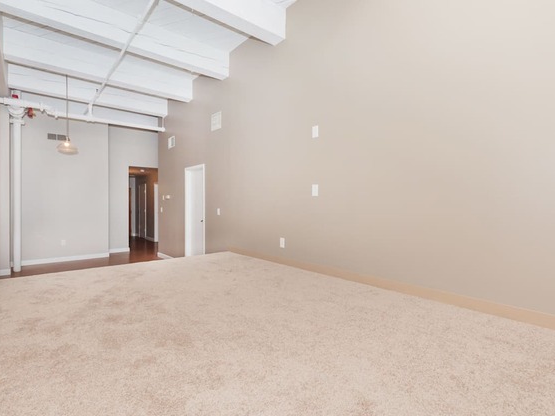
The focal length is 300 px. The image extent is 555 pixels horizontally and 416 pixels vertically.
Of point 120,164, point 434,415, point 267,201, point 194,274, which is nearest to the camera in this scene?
point 434,415

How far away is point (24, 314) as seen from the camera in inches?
94.0

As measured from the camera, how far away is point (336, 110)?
3.52m

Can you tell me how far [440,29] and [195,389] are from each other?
3.26 meters

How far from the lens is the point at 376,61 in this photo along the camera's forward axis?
3118 millimetres

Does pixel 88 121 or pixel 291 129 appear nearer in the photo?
pixel 291 129

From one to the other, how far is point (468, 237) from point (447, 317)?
692 mm

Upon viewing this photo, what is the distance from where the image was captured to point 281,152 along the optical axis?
169 inches

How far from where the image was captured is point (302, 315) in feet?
7.80

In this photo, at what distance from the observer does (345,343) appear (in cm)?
190

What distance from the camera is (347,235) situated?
346cm

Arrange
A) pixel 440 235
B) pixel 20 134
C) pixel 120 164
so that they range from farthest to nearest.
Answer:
1. pixel 120 164
2. pixel 20 134
3. pixel 440 235

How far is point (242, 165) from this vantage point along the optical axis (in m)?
5.05

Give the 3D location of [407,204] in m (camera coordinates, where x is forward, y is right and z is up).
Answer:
(2.89, 1.25, 0.03)

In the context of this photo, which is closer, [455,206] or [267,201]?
[455,206]

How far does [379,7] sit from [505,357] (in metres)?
3.22

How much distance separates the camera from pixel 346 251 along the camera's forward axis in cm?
348

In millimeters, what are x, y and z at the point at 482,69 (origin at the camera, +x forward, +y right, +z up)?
(2406, 1647, 1112)

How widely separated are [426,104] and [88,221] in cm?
831

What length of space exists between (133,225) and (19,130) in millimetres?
6258

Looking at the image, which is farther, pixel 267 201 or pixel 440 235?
pixel 267 201

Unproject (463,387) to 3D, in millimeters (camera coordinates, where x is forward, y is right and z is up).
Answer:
(1443, 895, -863)

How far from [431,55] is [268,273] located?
2.82m
